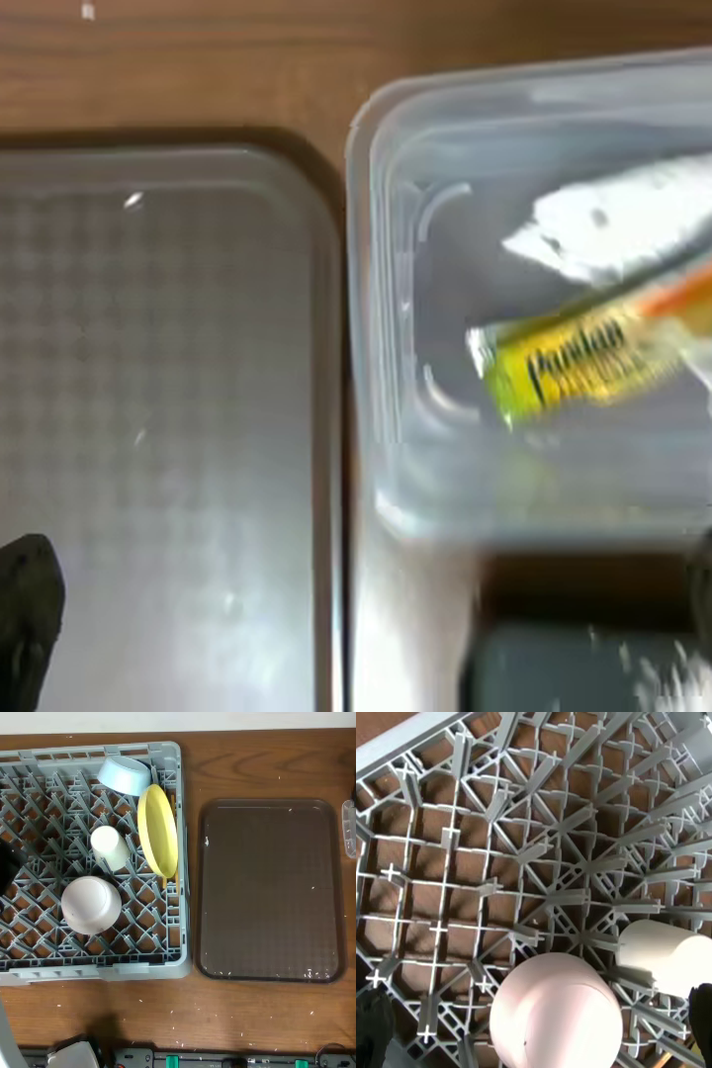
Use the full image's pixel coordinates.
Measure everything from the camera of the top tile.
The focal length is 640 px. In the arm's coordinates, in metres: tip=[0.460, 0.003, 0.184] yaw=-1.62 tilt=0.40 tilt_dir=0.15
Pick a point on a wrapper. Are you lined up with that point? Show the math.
Wrapper: at (657, 315)
Where the gripper would land: (401, 414)
Gap right in the image ~ 0.101 m
Gap up in the image ~ 0.045 m
Image right, in the arm's axes = (cos(yaw), sin(yaw)) = (cos(-1.62), sin(-1.62)) = (-0.049, -0.999)
Image up, in the arm's axes = (-sin(yaw), cos(yaw)) = (0.999, -0.049)
Move = gap right * image right + gap up * image up = 0.101 * (-0.049, -0.999) + 0.045 * (0.999, -0.049) = (0.040, -0.103) m
New position = tip + move = (0.460, 0.003) + (0.040, -0.103) = (0.500, -0.100) m
Length of the move = sqrt(0.040**2 + (-0.103)**2) = 0.110 m
Lined up (within 0.02 m)? 0.110 >= 0.02, so no
